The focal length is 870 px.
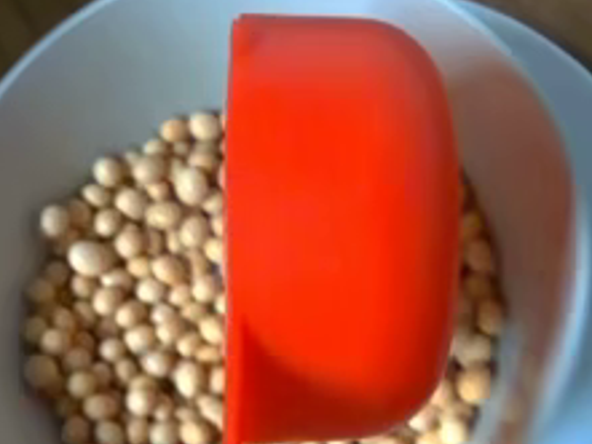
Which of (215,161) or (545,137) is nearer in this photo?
(545,137)

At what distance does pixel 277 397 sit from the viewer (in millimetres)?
106

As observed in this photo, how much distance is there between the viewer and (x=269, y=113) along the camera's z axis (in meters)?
0.107

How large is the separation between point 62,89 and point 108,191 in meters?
0.026

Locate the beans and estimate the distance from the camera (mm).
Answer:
(127, 365), 181 mm

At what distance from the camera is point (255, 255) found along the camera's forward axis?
10.3 cm

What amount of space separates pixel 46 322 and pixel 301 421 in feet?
0.294

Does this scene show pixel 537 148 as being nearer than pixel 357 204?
No

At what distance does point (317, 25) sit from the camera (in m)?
0.122

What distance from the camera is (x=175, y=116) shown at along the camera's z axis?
0.652ft

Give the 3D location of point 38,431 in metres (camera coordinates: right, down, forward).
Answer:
(-0.052, 0.042, 0.168)

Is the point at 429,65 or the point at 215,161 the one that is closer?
the point at 429,65

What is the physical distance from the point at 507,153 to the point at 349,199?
6.7cm

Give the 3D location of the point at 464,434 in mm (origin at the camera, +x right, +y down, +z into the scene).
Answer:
(32, 41, 166)

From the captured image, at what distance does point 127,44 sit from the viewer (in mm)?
181

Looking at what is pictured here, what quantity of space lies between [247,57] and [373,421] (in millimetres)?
50

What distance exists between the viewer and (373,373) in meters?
0.108

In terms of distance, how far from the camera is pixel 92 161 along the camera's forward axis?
192 mm
